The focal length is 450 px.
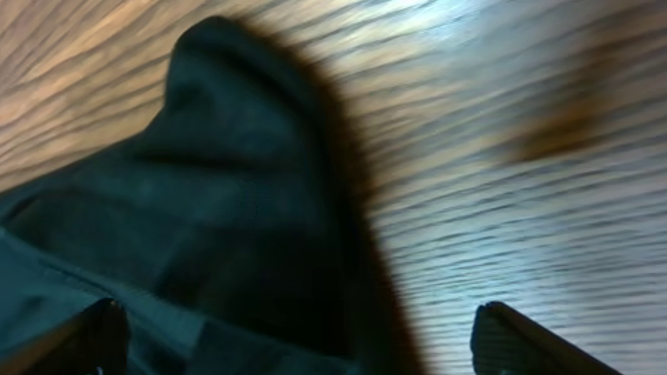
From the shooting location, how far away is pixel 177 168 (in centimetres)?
14.4

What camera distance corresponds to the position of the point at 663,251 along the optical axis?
0.391 ft

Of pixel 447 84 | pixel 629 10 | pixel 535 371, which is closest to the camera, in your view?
pixel 535 371

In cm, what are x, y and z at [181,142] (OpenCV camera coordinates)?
(-5.0, -1.5, 14.3)

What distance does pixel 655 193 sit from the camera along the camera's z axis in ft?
0.374

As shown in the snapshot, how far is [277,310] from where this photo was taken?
13.8 centimetres

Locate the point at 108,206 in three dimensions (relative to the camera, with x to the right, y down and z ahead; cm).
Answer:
(-8.3, 0.7, 15.8)

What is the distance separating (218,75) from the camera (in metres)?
0.129

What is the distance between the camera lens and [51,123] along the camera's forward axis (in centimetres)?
18.4

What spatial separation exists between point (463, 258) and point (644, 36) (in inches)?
2.89

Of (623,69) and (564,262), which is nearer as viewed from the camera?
(623,69)

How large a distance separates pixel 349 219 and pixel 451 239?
3.1 cm

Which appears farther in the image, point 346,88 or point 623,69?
point 346,88

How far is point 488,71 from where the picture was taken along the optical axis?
11.5 cm

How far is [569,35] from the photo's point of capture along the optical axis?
0.345 ft

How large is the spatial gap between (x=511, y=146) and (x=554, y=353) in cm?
6.2

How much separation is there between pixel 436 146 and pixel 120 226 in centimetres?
11.1

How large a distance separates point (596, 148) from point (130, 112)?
0.152 meters

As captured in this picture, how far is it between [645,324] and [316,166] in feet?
0.326

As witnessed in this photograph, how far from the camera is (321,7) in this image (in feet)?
0.401

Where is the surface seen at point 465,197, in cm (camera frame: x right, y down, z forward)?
(3.7, 0.3, 13.2)

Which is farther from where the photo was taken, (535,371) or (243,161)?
(243,161)

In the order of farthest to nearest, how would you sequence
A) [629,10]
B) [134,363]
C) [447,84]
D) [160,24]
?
[134,363], [160,24], [447,84], [629,10]
